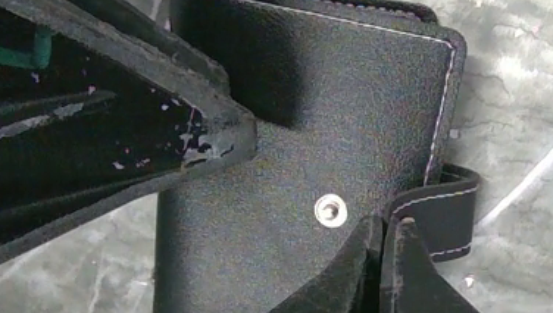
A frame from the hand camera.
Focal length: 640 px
Between the point at (527, 250) and the point at (146, 244), the one lying at greater depth is the point at (146, 244).
Of the card holder at (296, 102) and the point at (46, 131), the one nearer the lens is the point at (46, 131).
The estimated depth of the point at (531, 269) from the camera is 170 millimetres.
The depth of the point at (516, 290) is 174 millimetres.
The point at (137, 153) appears at a camera distance of 142 millimetres.
The camera is separated from the point at (458, 160) by 171 millimetres.
The distance separating the point at (531, 269) and the card holder at (296, 102) is roughly 81 millimetres.
The real-world distance between the point at (527, 250) and the point at (516, 290) is approximately 13 millimetres.
